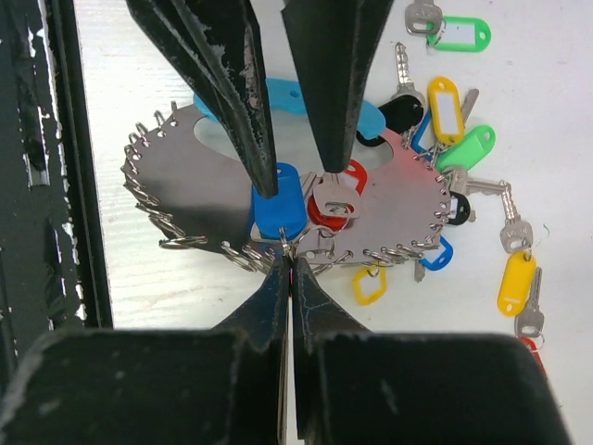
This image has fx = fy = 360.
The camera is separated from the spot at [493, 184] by 25.6 cm.
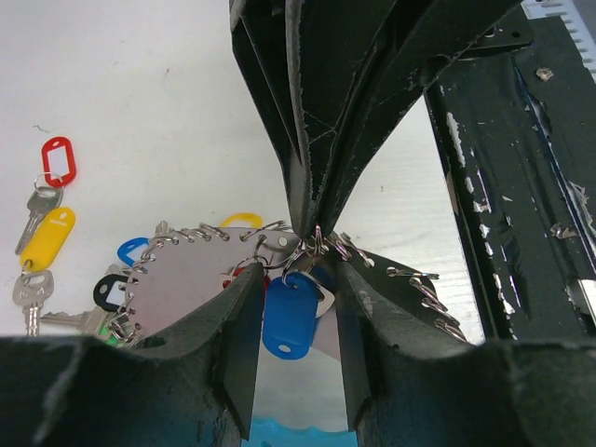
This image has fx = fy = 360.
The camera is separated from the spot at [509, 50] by 28.4 cm.
